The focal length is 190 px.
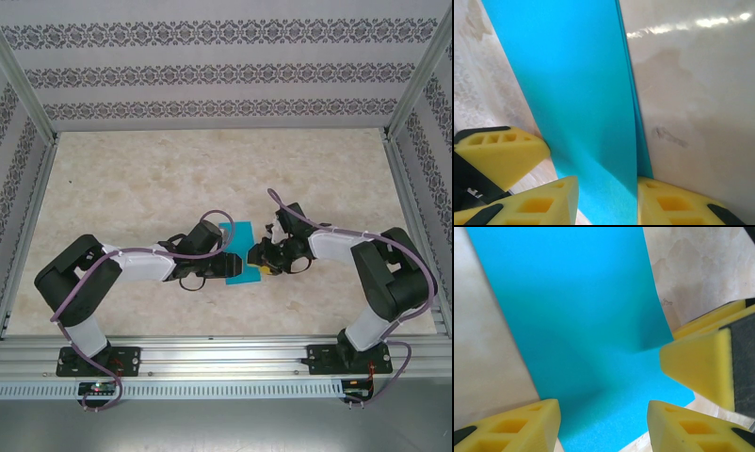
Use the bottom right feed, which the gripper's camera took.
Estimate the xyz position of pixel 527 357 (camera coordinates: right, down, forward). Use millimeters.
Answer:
(-34, 7, 84)

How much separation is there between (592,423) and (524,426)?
0.174 feet

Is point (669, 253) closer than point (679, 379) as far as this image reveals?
No

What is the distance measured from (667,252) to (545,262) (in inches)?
3.60

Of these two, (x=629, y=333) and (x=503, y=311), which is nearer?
(x=503, y=311)

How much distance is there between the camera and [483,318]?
73mm

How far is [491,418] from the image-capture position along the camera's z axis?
7.0 cm

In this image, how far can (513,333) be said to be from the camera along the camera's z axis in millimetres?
80

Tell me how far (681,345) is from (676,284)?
0.243 feet

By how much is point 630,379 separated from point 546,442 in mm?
65

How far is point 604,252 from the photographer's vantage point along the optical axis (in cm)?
10.2

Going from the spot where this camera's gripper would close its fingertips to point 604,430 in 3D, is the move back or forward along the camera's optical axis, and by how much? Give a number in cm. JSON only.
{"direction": "forward", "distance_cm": 2.0}

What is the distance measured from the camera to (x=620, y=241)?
10.7 cm

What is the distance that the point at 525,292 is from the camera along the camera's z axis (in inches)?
3.19

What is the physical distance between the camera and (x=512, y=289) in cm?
7.8

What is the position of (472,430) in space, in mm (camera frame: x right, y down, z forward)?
(-43, 30, 61)

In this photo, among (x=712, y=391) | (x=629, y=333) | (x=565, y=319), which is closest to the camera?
(x=712, y=391)

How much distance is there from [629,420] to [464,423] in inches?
3.67

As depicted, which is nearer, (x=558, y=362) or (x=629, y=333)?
(x=558, y=362)

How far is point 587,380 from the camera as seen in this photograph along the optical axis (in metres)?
0.10

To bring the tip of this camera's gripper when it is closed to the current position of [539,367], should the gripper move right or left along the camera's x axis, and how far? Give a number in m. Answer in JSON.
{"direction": "left", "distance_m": 0.030}

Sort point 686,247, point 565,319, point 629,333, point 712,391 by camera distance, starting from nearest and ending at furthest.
point 712,391, point 565,319, point 629,333, point 686,247

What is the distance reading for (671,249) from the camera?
13.4 cm

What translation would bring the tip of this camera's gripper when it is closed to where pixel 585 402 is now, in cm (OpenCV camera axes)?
(-1.0, 0.0, 1.0)

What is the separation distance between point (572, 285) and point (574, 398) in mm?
59

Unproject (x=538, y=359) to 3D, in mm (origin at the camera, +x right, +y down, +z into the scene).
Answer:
(-30, 9, 87)

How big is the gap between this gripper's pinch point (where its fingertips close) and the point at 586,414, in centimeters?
1.7
